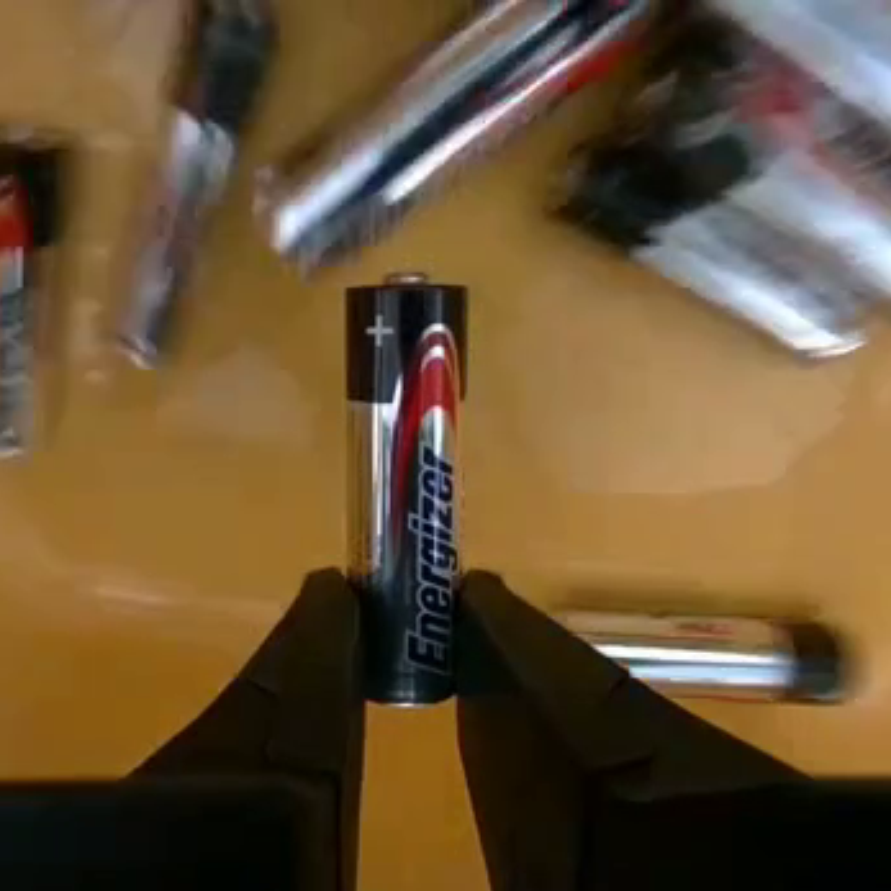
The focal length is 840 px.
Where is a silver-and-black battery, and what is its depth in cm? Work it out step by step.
Position in the image: (699, 656)
Opposite edges: (701, 695), (704, 616)
Apparent size = sqrt((704 - 701)^2 + (695 - 616)^2) = 79 px
Real size: about 1.3 cm
Depth = focal length * real size / apparent size = 840 * 1.3 / 79 = 13.8 cm
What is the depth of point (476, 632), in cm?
8.7
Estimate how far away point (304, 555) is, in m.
0.139
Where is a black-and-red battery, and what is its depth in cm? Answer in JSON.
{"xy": [21, 152], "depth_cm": 10.4}
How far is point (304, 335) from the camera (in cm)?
11.9
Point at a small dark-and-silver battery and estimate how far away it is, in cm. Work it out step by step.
Position in the image: (409, 311)
Opposite edges: (406, 273), (406, 704)
Apparent size = 704 - 273 = 431 px
Real size: about 4.8 cm
Depth = focal length * real size / apparent size = 840 * 4.8 / 431 = 9.4 cm
